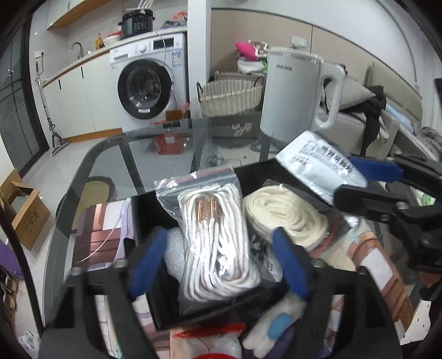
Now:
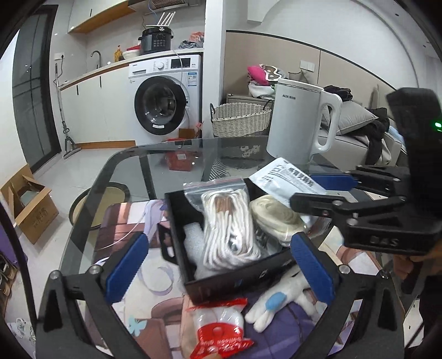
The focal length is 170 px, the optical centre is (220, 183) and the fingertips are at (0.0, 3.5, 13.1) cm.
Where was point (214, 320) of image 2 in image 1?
[206, 351]
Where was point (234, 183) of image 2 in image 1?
[222, 175]
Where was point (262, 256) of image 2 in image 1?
[262, 282]
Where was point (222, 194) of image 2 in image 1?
[205, 193]
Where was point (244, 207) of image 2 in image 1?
[235, 211]
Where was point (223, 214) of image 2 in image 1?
[206, 223]
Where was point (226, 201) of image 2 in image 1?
[211, 203]
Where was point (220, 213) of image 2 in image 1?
[202, 223]
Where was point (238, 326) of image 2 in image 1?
[235, 356]
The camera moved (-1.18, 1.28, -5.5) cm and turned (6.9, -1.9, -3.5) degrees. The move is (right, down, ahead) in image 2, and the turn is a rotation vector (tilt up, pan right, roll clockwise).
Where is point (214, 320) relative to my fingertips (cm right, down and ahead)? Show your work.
In image 1: (206, 351)
Lens distortion: too large to triangulate
Depth ≈ 12.3 cm
Right of the camera ≈ -0.6 cm
Down from the camera ≈ 13.1 cm
Offset = (right, down, depth) − fingertips = (-0.6, 13.1, 12.3) − (0.0, 3.5, 13.1) = (-0.6, 9.6, -0.8) cm
Is that point where the fingertips would close? no
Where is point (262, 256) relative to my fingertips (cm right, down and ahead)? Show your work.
In image 1: (262, 282)
Lens distortion: too large to triangulate
Depth ≈ 15.1 cm
Right of the camera ≈ 4.1 cm
Down from the camera ≈ 7.1 cm
Offset = (right, down, depth) − fingertips = (4.1, 7.1, 15.1) − (0.0, 3.5, 13.1) = (4.1, 3.6, 2.0) cm
Is that point where the fingertips would close? no
